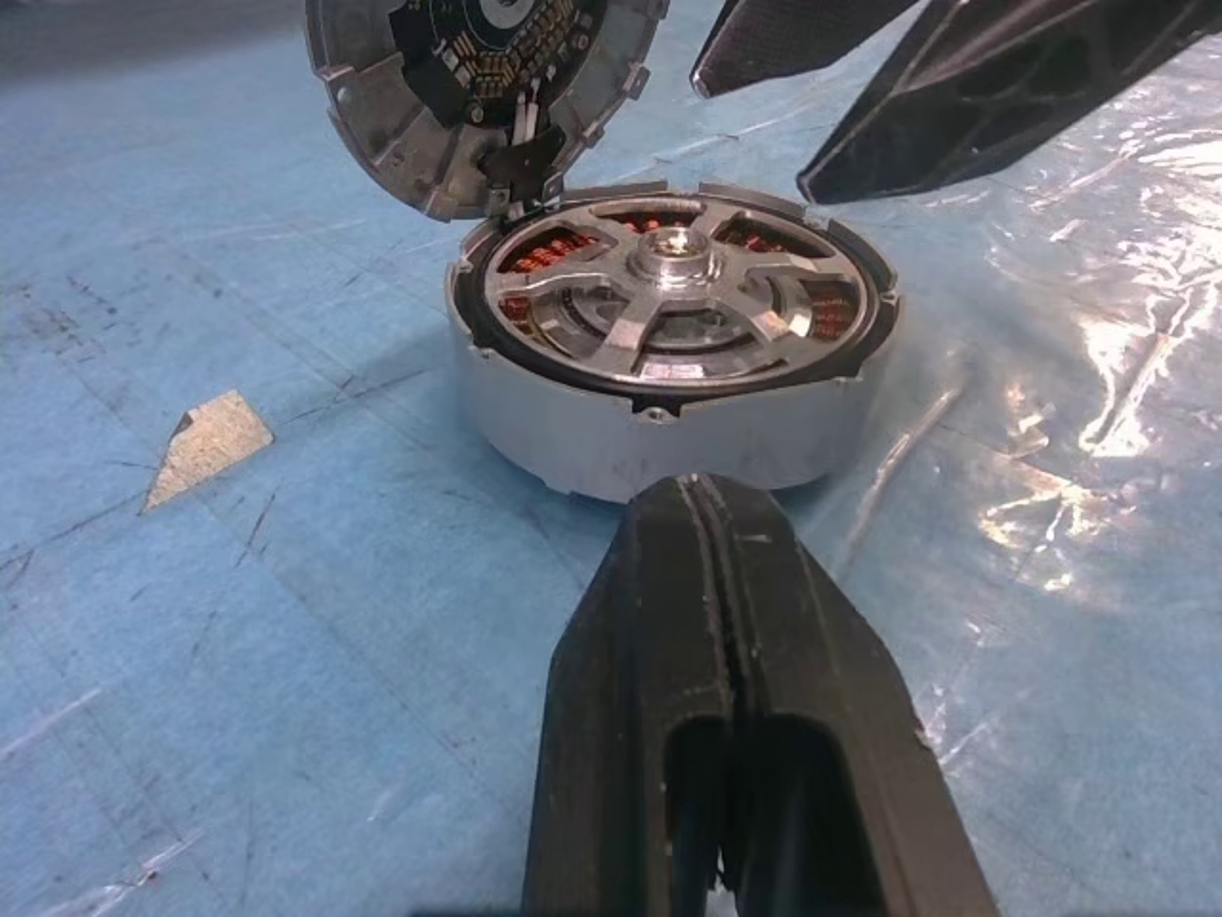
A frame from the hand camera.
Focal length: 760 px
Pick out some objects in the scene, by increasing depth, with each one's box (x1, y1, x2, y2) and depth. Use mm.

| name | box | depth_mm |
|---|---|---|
| clear plastic sheet | [0, 0, 1222, 917] | 125 |
| round metal cover | [307, 0, 666, 220] | 155 |

